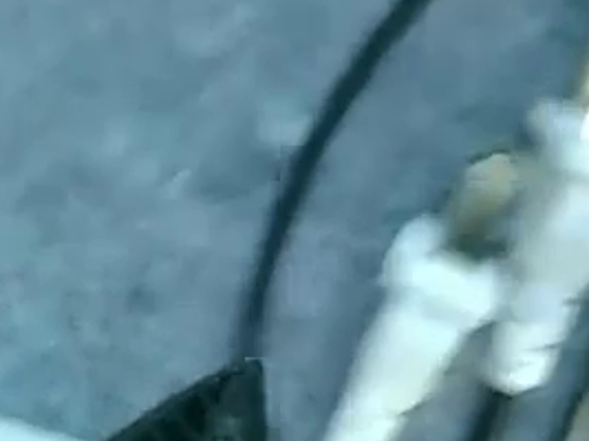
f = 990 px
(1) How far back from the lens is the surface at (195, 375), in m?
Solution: 0.162 m from the camera.
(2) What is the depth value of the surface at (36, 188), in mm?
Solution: Maybe 165 mm.
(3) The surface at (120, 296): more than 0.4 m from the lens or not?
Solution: No.
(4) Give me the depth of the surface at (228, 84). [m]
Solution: It's 0.160 m away.
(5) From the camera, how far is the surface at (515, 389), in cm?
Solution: Approximately 15.2 cm.
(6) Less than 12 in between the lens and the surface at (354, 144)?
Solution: Yes.
